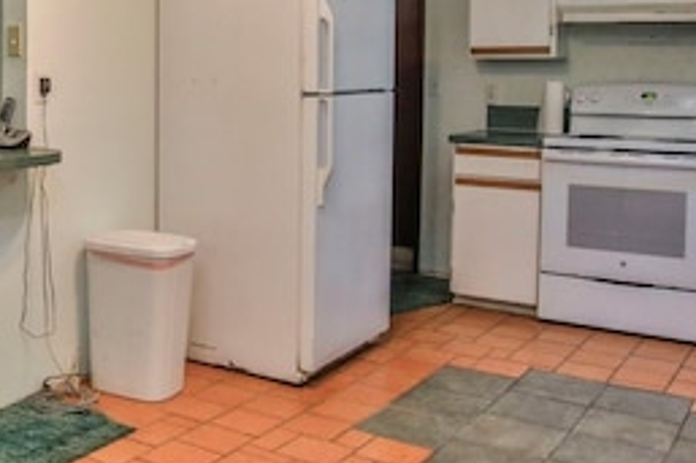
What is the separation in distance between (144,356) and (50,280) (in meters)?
0.46

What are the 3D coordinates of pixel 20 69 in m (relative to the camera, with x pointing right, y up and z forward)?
(-1.17, 0.58, 3.29)

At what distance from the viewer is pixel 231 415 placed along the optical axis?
11.4ft

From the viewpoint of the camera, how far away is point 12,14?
10.7ft

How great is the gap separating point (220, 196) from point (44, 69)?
0.91 m

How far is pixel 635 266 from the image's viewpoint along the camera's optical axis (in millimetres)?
4780

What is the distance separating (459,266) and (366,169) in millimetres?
1216

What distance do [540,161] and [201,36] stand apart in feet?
6.27

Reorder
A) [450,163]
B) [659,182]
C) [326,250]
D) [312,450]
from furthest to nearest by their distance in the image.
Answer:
[450,163], [659,182], [326,250], [312,450]

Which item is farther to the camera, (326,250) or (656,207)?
(656,207)

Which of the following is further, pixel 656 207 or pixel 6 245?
pixel 656 207

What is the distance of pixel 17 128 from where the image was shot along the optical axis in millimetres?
3277

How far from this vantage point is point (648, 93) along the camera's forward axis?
204 inches

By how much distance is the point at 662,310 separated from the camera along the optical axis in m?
4.76

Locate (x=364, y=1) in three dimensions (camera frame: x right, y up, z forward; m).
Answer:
(0.06, 0.94, 3.98)

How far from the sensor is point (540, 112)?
5455 mm

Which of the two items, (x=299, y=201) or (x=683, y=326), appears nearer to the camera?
(x=299, y=201)

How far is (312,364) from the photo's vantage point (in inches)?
151

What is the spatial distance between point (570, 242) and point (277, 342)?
1.72 metres

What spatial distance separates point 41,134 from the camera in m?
3.37

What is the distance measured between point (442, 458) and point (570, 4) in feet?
8.92

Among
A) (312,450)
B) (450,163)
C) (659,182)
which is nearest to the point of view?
(312,450)

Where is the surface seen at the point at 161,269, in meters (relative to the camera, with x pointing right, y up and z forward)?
(-0.68, -0.14, 3.46)
